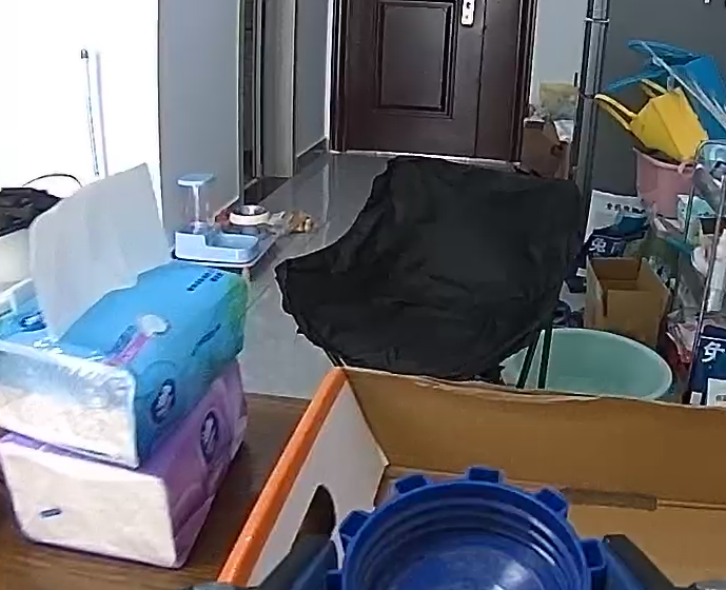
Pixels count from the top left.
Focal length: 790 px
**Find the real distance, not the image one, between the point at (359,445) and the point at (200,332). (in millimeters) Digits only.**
106

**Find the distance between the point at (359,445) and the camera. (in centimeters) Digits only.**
42.3

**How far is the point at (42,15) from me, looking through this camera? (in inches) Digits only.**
97.6

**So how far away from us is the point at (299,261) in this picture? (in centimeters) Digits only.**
152.1

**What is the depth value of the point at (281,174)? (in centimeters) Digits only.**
386.8

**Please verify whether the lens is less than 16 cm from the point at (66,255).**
nope

